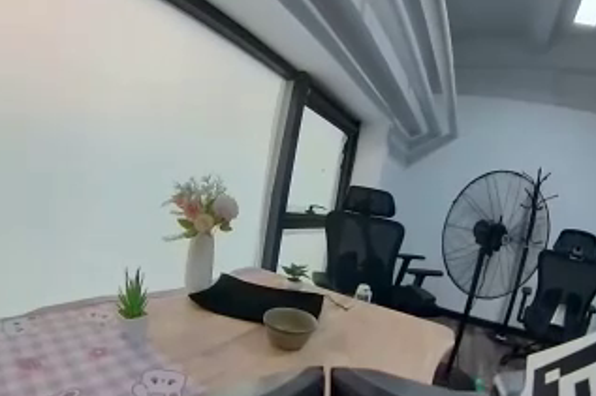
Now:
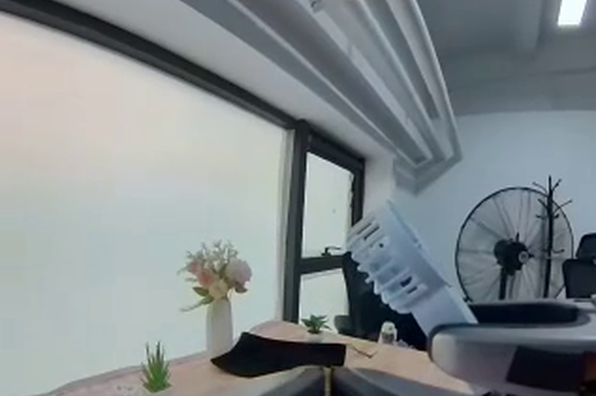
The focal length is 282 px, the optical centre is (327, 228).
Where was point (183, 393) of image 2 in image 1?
[159, 326]
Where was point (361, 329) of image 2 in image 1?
[338, 286]
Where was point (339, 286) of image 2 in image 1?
[320, 244]
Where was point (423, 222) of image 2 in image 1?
[410, 194]
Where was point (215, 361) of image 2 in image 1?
[193, 296]
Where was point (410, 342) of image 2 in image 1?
[383, 304]
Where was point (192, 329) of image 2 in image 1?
[170, 270]
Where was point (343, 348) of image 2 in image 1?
[320, 298]
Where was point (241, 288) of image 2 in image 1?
[226, 225]
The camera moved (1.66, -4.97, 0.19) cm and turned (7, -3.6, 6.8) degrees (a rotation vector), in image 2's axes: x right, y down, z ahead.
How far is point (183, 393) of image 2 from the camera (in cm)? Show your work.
Same point in image 1: (159, 326)
Lens distortion: too large to triangulate
Depth by eye: about 54.5 cm
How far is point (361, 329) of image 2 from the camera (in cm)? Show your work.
Same point in image 1: (338, 286)
Lens distortion: small
Without the rotation = (338, 286) rotated by (-7, 3.6, -6.8) degrees = (366, 320)
Disparity in y = 320 - 329 = -9 px, too small to triangulate
Depth by eye: about 161.4 cm
